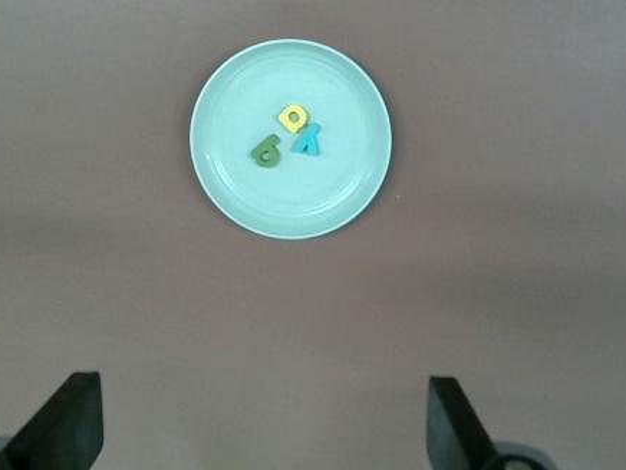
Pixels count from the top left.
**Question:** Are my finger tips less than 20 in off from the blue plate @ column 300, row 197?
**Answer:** yes

